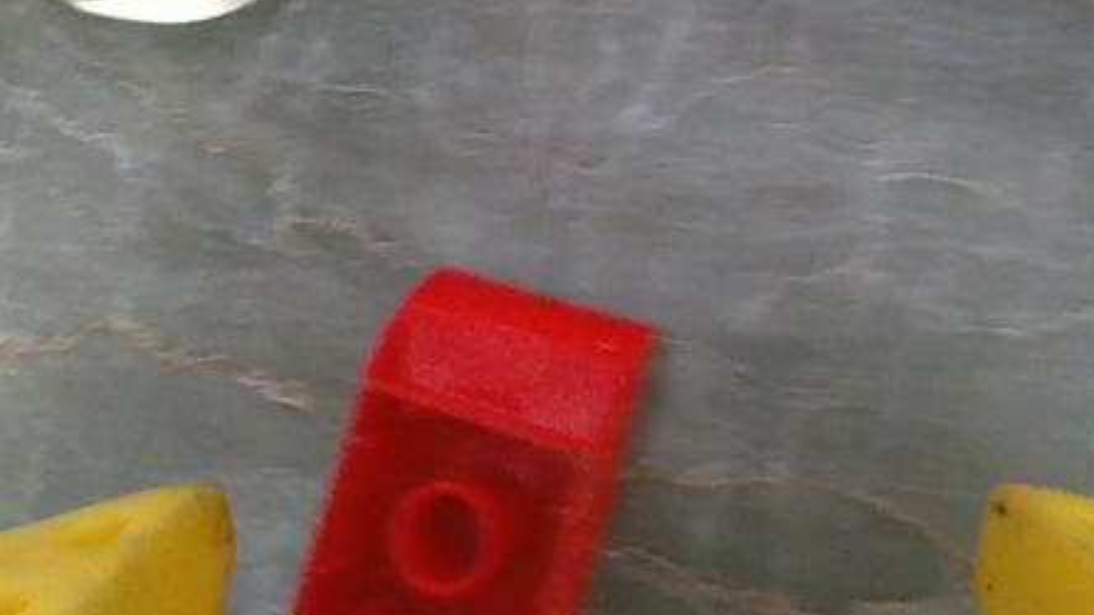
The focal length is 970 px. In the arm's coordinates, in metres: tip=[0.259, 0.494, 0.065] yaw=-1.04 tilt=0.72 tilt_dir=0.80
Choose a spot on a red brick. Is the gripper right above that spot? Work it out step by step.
Red brick: at (458, 534)
Spot straight below the gripper: (674, 493)
Error right in the image ≈ -0.025 m
Error up in the image ≈ -0.004 m
Image right, in the arm's axes = (cos(yaw), sin(yaw)) = (cos(-1.04), sin(-1.04)) = (0.506, -0.862)
Image up, in the arm's axes = (-sin(yaw), cos(yaw)) = (0.862, 0.506)
Move = error right × image right + error up × image up = -0.025 × (0.506, -0.862) + (-0.004) × (0.862, 0.506) = (-0.016, 0.020) m
New position = tip + move = (0.259, 0.494) + (-0.016, 0.020) = (0.243, 0.514) m
Length of the move = √((-0.016)² + 0.020²) = 0.026 m
Lined up (within 0.02 m)? 0.026 ≥ 0.02, so no
